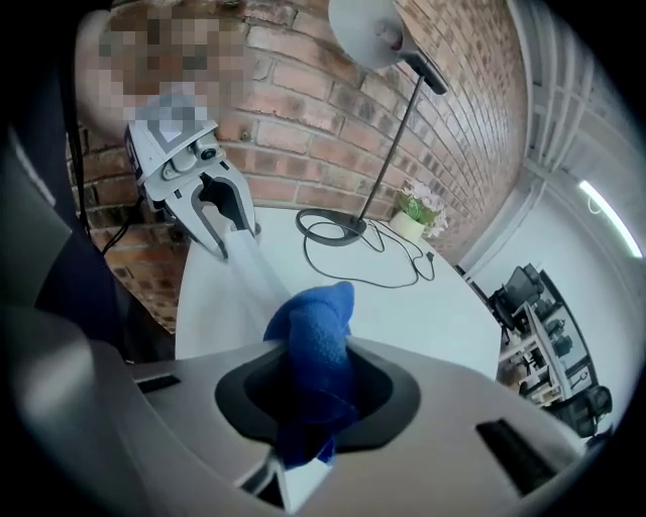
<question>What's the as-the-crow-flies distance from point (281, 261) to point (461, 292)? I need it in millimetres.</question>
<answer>562 millimetres</answer>
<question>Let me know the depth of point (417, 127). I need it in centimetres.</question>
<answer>34 centimetres</answer>
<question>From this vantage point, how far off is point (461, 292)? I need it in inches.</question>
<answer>15 inches</answer>
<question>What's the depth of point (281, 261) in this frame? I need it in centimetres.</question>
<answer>24 centimetres</answer>
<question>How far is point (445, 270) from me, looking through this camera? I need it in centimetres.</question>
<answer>46 centimetres</answer>
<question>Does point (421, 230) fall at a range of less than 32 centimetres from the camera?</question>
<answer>No</answer>
